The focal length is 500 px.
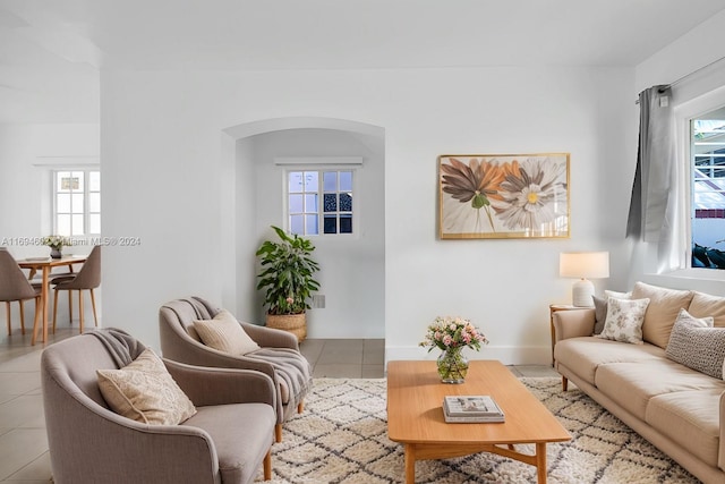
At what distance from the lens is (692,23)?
3.58 meters

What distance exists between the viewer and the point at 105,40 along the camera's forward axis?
3.86 metres

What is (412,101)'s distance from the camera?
4539 millimetres

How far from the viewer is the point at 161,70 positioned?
15.0 ft

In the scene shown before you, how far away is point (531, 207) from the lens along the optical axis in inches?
176

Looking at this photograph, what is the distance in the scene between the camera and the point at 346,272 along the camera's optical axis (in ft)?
19.5

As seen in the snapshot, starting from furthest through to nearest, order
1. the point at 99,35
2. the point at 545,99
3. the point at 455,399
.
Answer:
the point at 545,99 → the point at 99,35 → the point at 455,399

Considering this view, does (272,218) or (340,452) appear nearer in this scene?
(340,452)

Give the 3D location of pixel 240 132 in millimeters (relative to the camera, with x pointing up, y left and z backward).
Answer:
(1062, 1177, -4816)

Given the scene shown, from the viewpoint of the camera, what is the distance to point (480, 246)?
4.52m

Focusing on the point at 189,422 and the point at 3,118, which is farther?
the point at 3,118

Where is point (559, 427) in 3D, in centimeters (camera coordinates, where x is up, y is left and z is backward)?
(-81, -85, -216)

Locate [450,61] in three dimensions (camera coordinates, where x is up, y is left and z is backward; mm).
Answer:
(1583, -772, -4379)

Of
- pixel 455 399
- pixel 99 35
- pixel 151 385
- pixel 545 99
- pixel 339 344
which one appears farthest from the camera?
pixel 339 344

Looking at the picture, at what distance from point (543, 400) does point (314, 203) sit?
11.6ft

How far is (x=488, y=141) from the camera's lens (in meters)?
4.52

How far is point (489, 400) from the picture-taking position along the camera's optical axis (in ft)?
7.98

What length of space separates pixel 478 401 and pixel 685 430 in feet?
2.96

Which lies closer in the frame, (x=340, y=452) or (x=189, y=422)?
(x=189, y=422)

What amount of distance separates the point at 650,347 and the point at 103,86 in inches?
197

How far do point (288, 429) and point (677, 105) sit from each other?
3.79 m

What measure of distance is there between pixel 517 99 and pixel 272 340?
9.90 feet

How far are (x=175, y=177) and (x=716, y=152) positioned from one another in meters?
4.51
